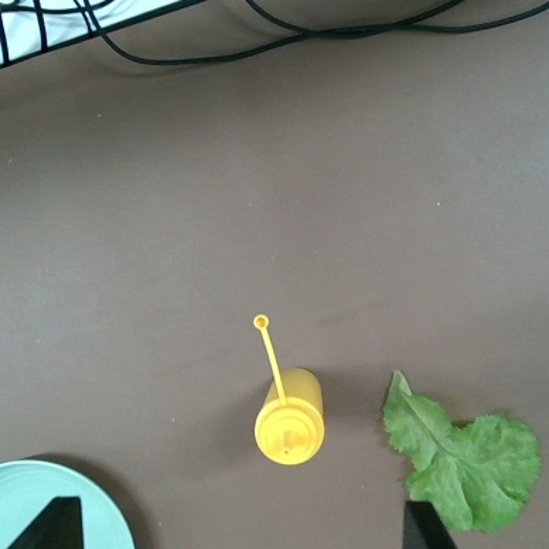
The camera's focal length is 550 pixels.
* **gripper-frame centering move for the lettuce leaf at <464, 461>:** 177 millimetres to the right, 112 millimetres down
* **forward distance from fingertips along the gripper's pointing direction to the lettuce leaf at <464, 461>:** 318 millimetres
